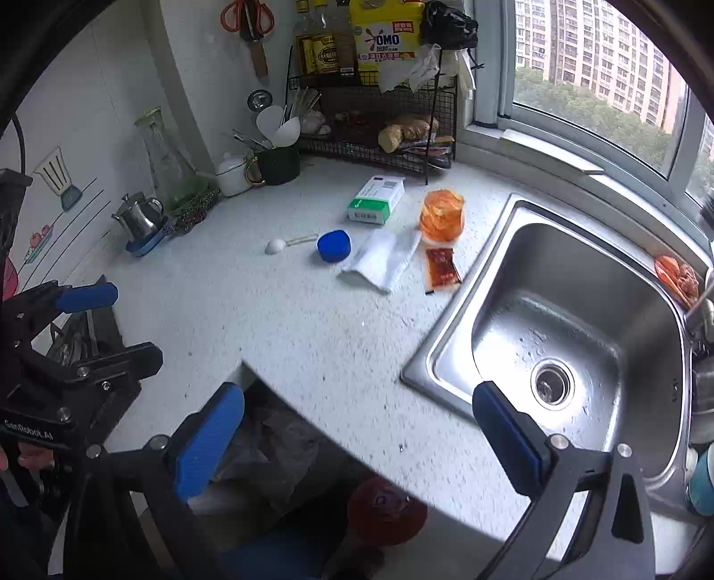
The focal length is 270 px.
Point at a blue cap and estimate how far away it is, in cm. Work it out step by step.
Location: (333, 244)
Opposite edges: (318, 252), (349, 241)
Size in the image = sqrt((349 - 318)^2 + (252 - 241)^2) = 33 px
Physical size ≈ 4.2 cm
Depth = focal length * physical size / size in the image = 270 * 4.2 / 33 = 34.4 cm
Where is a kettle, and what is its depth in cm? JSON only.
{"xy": [139, 216], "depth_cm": 40.4}
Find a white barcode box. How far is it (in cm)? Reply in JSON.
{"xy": [373, 206], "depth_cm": 37.2}
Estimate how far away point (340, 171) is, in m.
0.507
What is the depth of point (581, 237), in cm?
34.6
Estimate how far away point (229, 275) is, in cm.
35.9
